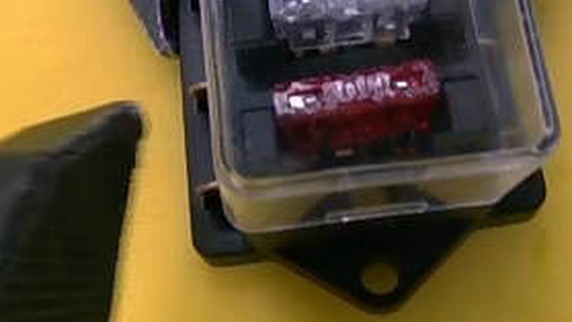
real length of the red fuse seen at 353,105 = 0.8 inches
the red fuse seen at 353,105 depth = 4.1 inches
